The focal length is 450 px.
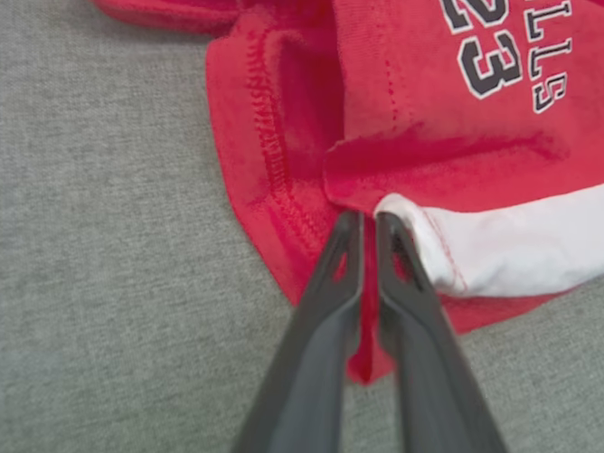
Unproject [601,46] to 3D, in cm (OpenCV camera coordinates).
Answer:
(11.0, -6.6, 14.5)

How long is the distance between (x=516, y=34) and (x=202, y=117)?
10.2 centimetres

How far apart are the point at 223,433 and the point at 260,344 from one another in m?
0.022

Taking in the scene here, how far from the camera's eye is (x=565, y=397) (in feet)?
0.436

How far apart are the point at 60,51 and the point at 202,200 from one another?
0.062 m

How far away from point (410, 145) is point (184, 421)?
9.0 cm

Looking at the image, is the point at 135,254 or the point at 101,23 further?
the point at 101,23

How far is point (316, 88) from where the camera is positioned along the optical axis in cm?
11.8

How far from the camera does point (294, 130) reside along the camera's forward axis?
12.0cm

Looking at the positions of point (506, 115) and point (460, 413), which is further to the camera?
point (506, 115)

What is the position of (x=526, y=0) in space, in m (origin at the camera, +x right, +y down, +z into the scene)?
(0.072, -0.072, 0.129)

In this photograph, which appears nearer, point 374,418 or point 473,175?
point 374,418

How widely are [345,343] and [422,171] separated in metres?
0.078

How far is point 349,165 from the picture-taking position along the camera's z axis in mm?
125

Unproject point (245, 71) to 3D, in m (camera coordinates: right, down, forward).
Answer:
(-0.014, -0.040, 0.113)

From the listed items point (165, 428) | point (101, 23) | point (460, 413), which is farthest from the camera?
point (101, 23)

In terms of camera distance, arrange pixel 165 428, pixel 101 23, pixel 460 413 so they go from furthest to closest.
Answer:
pixel 101 23 → pixel 165 428 → pixel 460 413

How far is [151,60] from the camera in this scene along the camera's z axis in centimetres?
13.8

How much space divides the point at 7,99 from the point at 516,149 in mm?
154

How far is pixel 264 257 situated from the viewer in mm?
122

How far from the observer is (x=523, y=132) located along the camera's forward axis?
0.135 metres

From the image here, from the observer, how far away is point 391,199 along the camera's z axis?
0.120 meters

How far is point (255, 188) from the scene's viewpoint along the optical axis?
122 millimetres
